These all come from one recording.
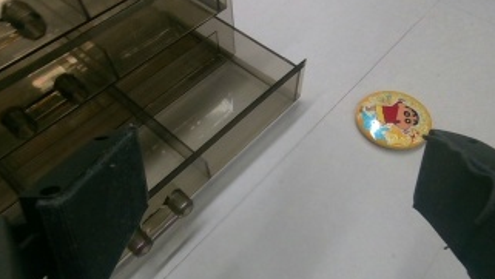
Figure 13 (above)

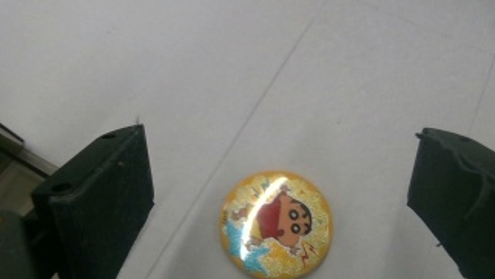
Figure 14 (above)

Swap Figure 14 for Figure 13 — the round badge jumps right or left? right
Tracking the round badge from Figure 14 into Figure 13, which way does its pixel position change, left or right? right
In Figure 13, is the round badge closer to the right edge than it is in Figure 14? yes
